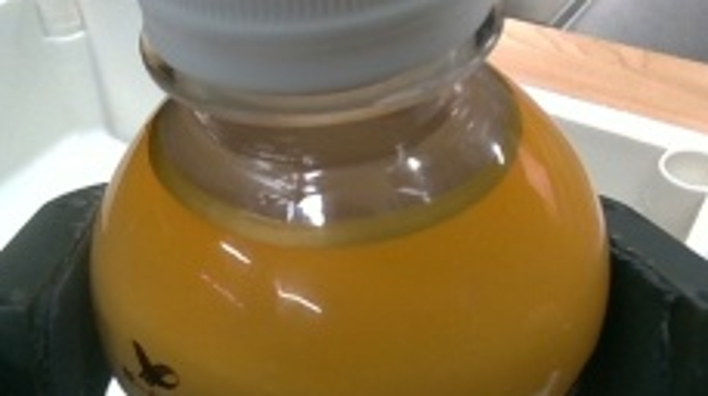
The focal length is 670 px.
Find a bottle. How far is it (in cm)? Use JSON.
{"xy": [350, 249], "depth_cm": 6.5}
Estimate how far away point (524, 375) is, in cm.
6.8
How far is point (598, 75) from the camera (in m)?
0.38
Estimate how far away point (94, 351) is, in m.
0.09
